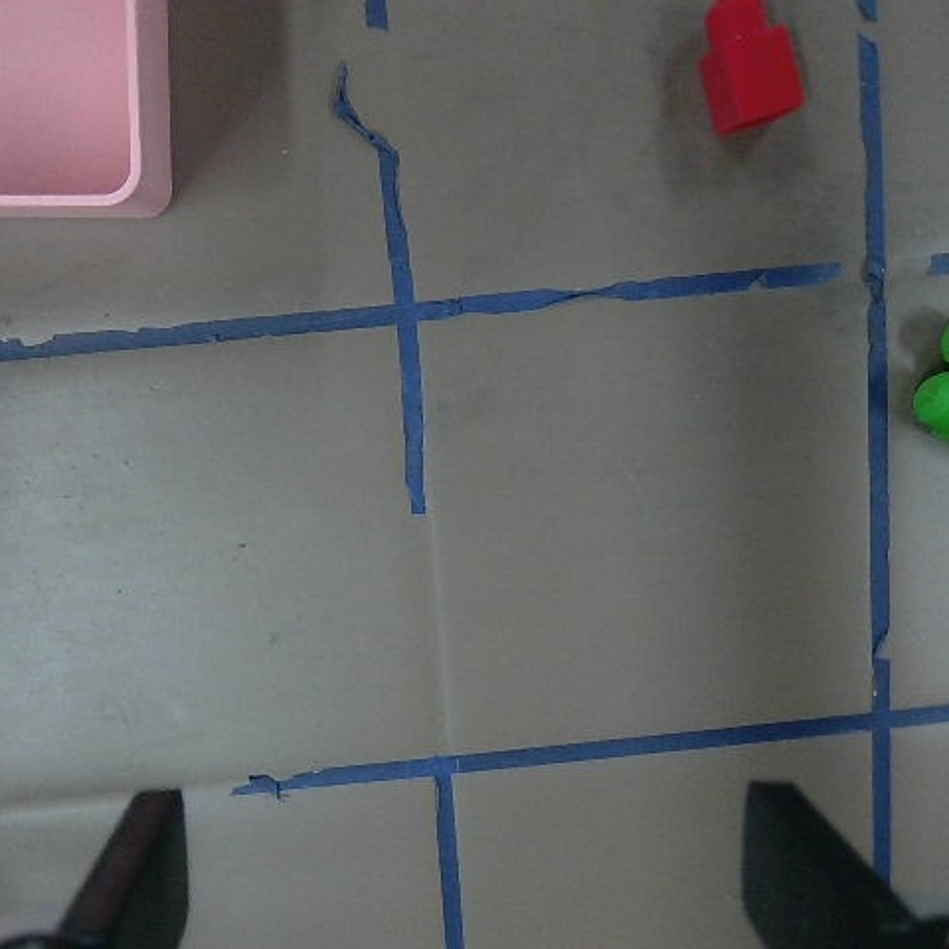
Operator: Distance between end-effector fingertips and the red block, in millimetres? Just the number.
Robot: 383
